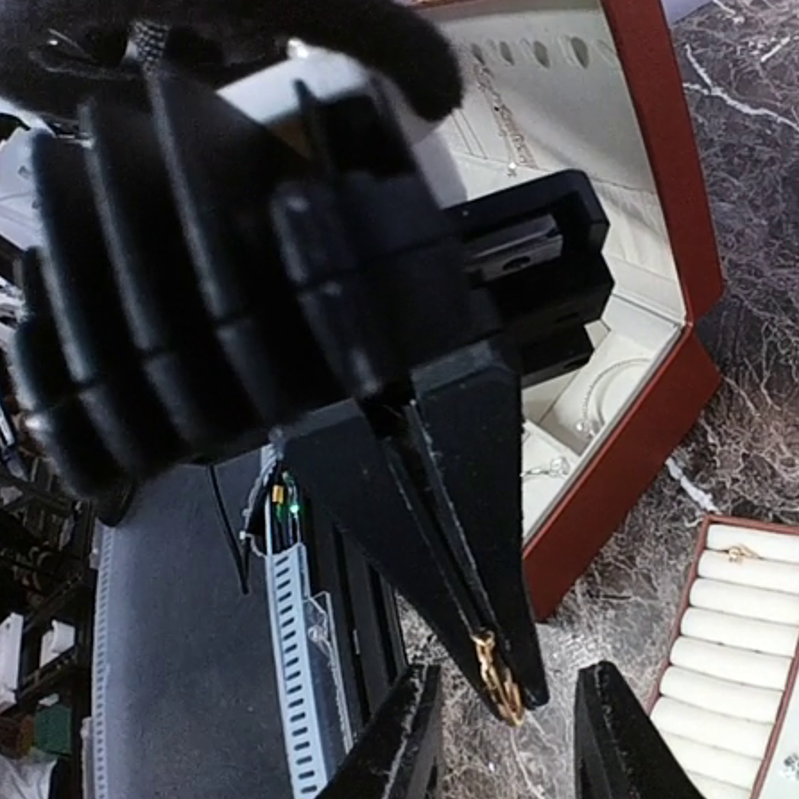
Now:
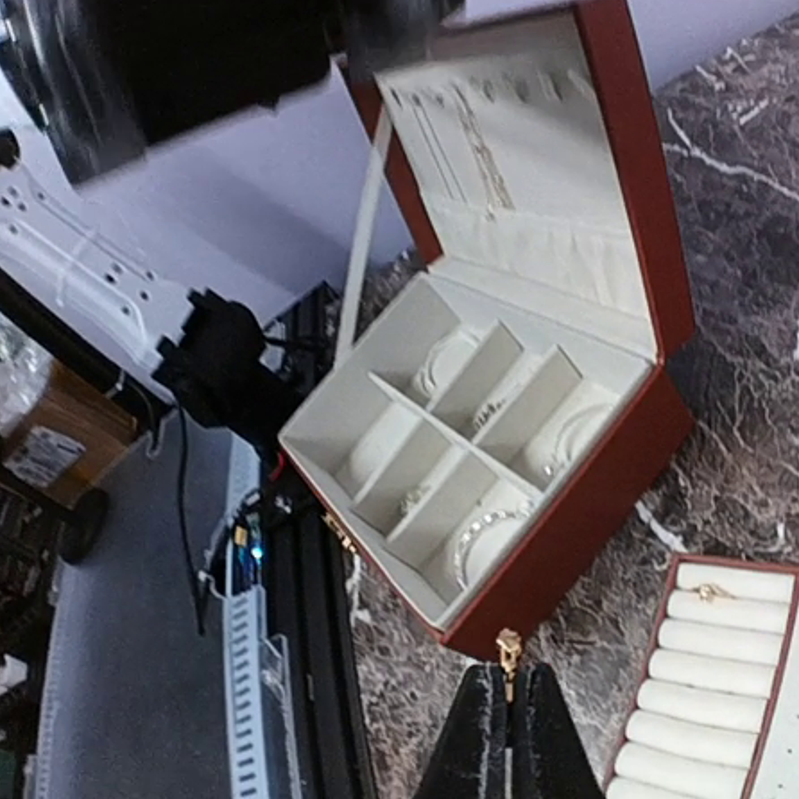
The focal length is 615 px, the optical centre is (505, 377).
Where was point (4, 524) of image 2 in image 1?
[35, 479]
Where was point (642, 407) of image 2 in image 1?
[672, 370]
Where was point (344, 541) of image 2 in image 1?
hidden
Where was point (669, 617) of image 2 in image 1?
[700, 576]
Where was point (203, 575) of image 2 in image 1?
[242, 535]
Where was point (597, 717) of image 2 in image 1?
[632, 670]
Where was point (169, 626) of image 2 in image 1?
[213, 585]
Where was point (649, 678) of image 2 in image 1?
[681, 635]
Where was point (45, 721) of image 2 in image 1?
[97, 683]
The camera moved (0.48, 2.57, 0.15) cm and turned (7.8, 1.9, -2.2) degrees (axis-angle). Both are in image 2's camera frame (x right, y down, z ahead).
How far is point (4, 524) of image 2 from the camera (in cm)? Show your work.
Match in image 1: (35, 479)
Lens distortion: too large to triangulate
Estimated depth ≈ 256.8 cm
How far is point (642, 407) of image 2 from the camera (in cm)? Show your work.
Match in image 1: (672, 370)
Lens distortion: small
With the camera's turn undone = (672, 370) rotated by (-7.8, -1.9, 2.2) degrees = (650, 460)
Parallax in y = 460 - 407 = 53 px
Pixels from centre = 460 - 377 = 83 px
Depth = (focal length * move down - pixels from centre * move ahead) / parallax = (615 * 2.57 - 83 * 0.15) / 53 = (1580.55 - 12.45) / 53 = 1568.1 / 53 = 29.6 cm
